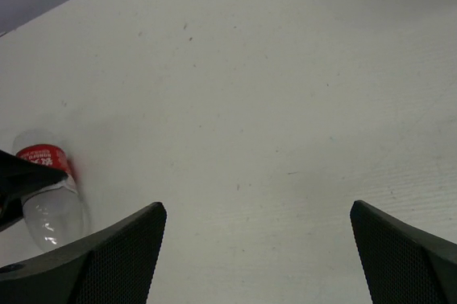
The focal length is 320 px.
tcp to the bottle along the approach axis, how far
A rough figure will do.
Around 0.12 meters
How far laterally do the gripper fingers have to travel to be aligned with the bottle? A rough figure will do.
0.26 meters to the left
